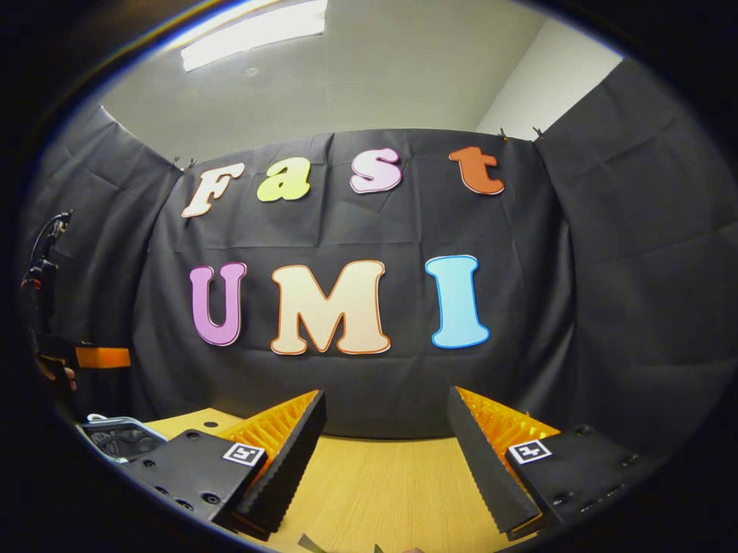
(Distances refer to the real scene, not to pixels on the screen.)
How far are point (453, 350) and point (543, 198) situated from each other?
2.378 feet

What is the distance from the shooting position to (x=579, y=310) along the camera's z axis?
60.2 cm

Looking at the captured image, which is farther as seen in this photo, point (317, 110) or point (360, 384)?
point (317, 110)

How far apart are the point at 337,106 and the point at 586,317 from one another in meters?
2.414

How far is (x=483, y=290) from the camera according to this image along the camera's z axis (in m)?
0.671

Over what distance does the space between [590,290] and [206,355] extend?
1330mm

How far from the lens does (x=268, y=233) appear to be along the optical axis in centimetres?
78.2

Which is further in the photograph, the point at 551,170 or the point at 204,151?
the point at 204,151

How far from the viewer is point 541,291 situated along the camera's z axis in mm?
645

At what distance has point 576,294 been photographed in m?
0.622

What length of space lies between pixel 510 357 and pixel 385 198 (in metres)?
0.709

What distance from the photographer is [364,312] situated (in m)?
0.684

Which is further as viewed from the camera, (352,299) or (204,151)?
(204,151)

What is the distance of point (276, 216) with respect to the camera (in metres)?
0.804

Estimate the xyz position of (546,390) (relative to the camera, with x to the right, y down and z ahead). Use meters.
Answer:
(0.581, 0.431, 0.573)

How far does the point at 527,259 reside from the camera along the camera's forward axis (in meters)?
0.669

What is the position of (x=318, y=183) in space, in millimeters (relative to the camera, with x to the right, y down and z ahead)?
(-190, -389, 831)

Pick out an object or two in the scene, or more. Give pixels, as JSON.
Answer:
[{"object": "suitcase", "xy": [120, 439]}]
